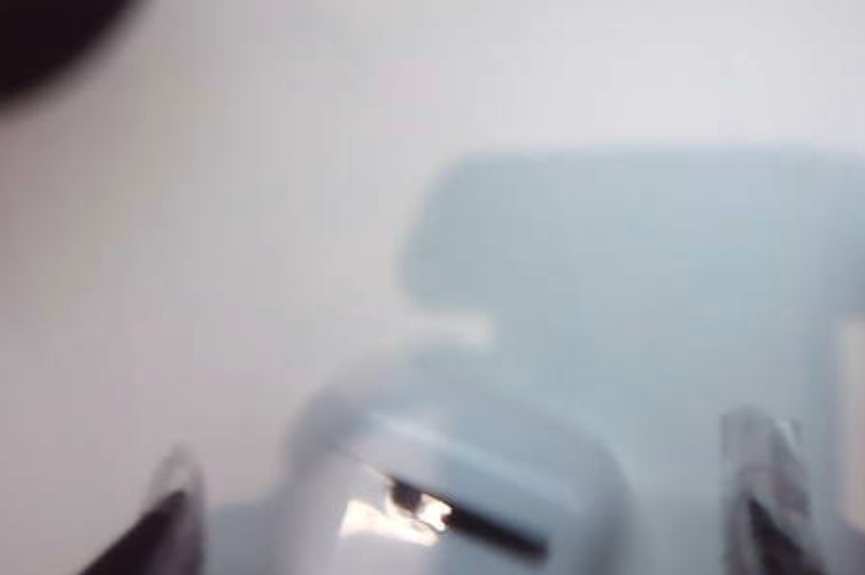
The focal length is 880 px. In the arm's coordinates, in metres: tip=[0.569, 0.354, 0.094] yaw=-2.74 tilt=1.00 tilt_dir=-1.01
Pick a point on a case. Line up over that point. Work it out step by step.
Case: pixel (458, 494)
Going straight down, the gripper lands at: (532, 521)
Gap right in the image: about -0.011 m
Gap up in the image: about 0.002 m
Image right, in the arm's axes = (cos(yaw), sin(yaw)) = (cos(-2.74), sin(-2.74)) = (-0.920, -0.391)
Image up, in the arm's axes = (-sin(yaw), cos(yaw)) = (0.391, -0.920)
Move = gap right * image right + gap up * image up = -0.011 * (-0.920, -0.391) + 0.002 * (0.391, -0.920) = (0.011, 0.002) m
Target = tip + move = (0.569, 0.354) + (0.011, 0.002) = (0.580, 0.356) m
Length of the move = sqrt(0.011^2 + 0.002^2) = 0.011 m
Lined up to begin with (within 0.02 m)? 0.011 < 0.02, so yes
